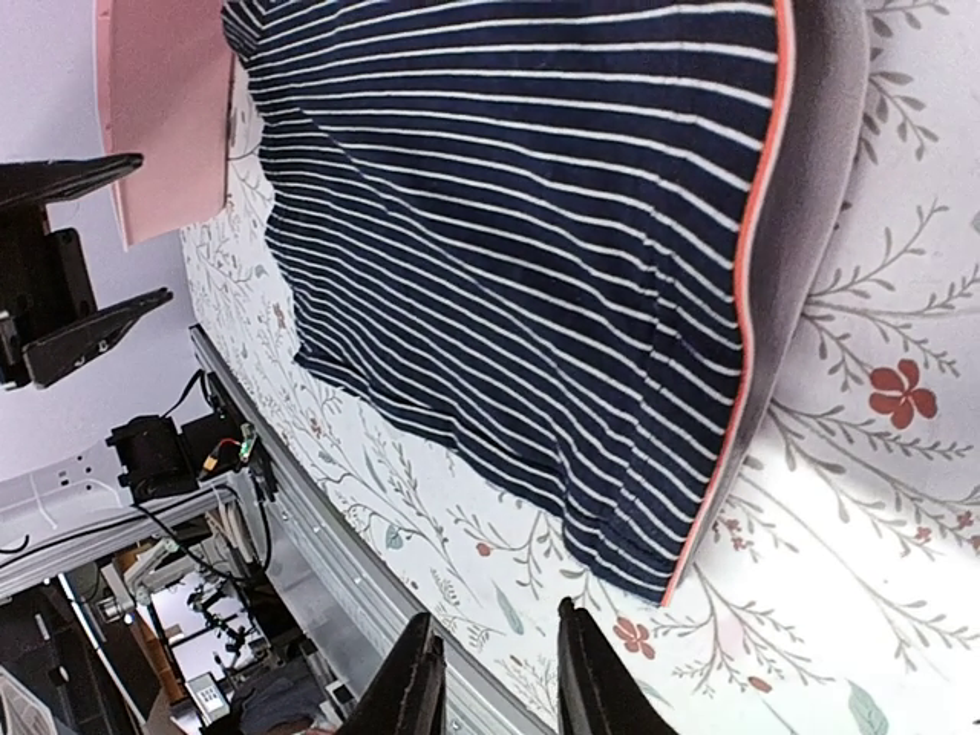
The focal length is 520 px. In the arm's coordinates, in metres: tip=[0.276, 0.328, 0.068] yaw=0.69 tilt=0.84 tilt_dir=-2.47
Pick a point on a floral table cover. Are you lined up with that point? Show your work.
Floral table cover: at (821, 616)
Going straight down, the gripper lands at: (641, 519)
Gap right in the image ~ 0.051 m
Gap up in the image ~ -0.015 m
Image right, in the arm's axes = (cos(yaw), sin(yaw)) = (cos(0.69), sin(0.69)) = (0.771, 0.637)
Image up, in the arm's axes = (-sin(yaw), cos(yaw)) = (-0.637, 0.771)
Move = gap right * image right + gap up * image up = 0.051 * (0.771, 0.637) + (-0.015) * (-0.637, 0.771) = (0.049, 0.021) m
New position = tip + move = (0.276, 0.328) + (0.049, 0.021) = (0.325, 0.349) m
Length of the move = sqrt(0.049**2 + 0.021**2) = 0.053 m
Lined up (within 0.02 m)? 0.053 >= 0.02, so no
